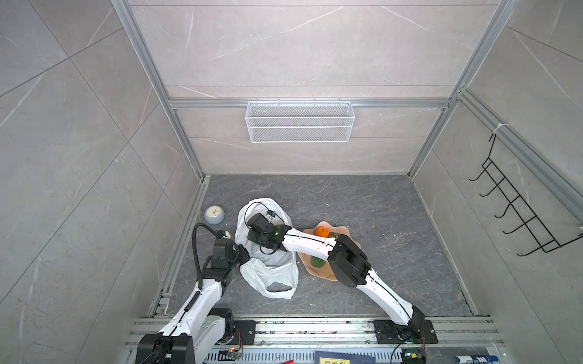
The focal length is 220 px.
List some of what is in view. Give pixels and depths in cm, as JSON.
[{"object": "white wire mesh basket", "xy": [329, 125], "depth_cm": 95.1}, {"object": "black wire hook rack", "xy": [547, 241], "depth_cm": 59.9}, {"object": "small white round clock", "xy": [214, 214], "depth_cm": 100.9}, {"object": "green circuit board", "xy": [409, 355], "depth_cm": 72.0}, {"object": "blue yellow box", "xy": [320, 357], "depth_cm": 69.1}]
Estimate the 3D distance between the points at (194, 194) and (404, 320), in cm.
109.7
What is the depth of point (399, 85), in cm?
89.8
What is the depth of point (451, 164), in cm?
98.3
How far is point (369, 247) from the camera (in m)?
0.954
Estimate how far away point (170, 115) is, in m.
0.950
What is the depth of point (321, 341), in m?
0.743
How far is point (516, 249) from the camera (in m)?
0.692
